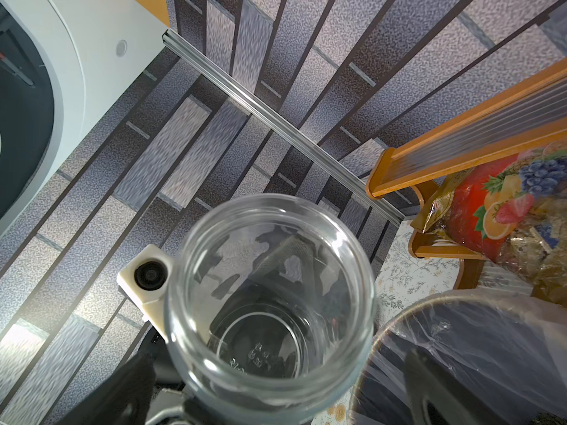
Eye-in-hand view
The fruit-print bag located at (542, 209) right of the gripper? yes
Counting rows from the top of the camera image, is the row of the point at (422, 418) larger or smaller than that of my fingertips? The row number is larger for the point at (422, 418).
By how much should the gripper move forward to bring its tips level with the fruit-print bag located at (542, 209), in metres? 0.206 metres or so.
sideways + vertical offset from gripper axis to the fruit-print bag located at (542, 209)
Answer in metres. You'd move 0.304 metres to the right and 0.034 metres down.
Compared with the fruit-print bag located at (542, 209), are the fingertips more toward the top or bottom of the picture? The fingertips are closer to the bottom edge than the fruit-print bag located at (542, 209).
